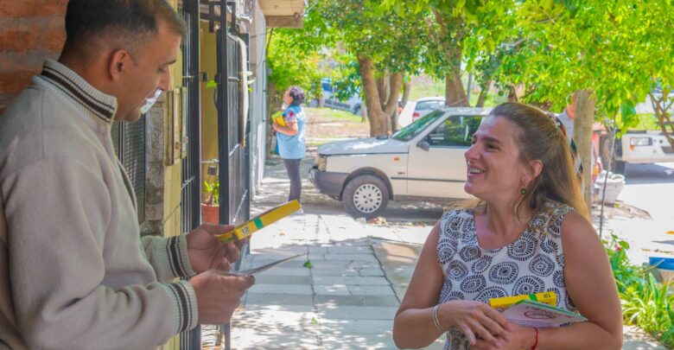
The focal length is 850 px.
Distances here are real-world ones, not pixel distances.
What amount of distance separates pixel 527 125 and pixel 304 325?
4264 millimetres

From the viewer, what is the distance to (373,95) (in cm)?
2133

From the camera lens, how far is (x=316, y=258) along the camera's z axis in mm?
10234

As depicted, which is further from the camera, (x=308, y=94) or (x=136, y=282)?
(x=308, y=94)

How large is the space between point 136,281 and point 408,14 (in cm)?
1497

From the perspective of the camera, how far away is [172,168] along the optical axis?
3.97 metres

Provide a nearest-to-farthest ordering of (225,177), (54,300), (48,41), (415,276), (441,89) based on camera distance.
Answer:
(54,300), (48,41), (415,276), (225,177), (441,89)

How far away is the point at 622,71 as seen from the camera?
7.80m

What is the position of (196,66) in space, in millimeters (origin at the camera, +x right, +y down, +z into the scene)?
(-836, -648, 5066)

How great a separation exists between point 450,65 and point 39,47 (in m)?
14.1

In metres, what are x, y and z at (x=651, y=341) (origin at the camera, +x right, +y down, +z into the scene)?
(2.51, 1.33, 6.79)

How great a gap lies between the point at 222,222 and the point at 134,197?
398 centimetres

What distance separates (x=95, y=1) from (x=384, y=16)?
15.2 metres

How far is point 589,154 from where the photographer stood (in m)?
10.5

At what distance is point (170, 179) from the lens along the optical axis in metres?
3.89

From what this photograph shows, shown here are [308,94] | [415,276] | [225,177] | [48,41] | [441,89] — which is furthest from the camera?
[441,89]

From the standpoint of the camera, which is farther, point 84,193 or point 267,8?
point 267,8

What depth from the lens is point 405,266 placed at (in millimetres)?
9844

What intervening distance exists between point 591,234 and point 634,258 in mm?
8541

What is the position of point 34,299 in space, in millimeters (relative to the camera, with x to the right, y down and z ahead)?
(-621, 255, 1746)

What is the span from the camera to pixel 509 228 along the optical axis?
3.18 meters

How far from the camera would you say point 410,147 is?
1384 cm

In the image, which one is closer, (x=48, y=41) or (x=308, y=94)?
(x=48, y=41)
